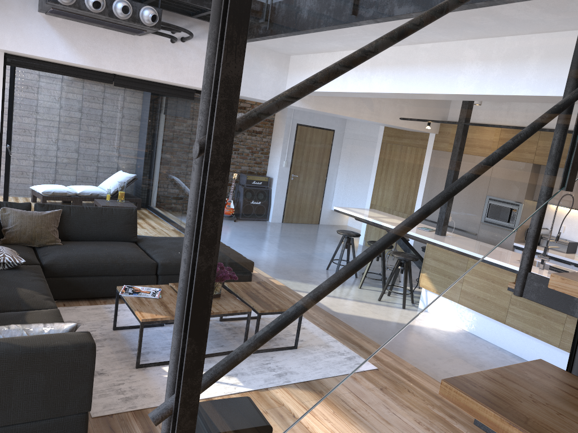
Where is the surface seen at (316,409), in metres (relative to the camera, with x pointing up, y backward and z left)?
(-1.17, -3.17, -0.17)

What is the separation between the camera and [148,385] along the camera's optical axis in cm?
313

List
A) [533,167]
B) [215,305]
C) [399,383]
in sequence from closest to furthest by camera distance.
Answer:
[215,305]
[533,167]
[399,383]

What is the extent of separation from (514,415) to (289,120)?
1.86 feet

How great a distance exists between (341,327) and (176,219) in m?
6.28

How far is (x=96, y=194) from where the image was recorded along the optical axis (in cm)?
651

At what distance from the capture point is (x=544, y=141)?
0.96m

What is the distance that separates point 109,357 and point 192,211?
3.11m

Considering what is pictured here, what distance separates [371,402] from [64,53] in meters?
4.44

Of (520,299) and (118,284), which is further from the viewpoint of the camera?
(520,299)

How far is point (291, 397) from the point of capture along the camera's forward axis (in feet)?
2.51

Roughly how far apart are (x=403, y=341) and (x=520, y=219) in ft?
14.2

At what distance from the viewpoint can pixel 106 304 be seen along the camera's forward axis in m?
4.33

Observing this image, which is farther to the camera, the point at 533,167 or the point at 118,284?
the point at 118,284

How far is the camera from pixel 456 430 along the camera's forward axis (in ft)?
10.4

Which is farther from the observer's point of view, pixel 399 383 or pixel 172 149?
pixel 172 149

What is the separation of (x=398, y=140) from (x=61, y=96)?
6.33 meters

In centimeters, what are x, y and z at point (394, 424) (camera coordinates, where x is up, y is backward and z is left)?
(-126, -313, -66)

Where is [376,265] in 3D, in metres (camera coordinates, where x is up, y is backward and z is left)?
(-0.07, -0.80, -0.14)

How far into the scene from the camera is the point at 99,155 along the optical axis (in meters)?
6.42

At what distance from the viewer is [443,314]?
5961mm

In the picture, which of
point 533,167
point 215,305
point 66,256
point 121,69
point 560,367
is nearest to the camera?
point 215,305

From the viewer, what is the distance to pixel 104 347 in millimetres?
3540
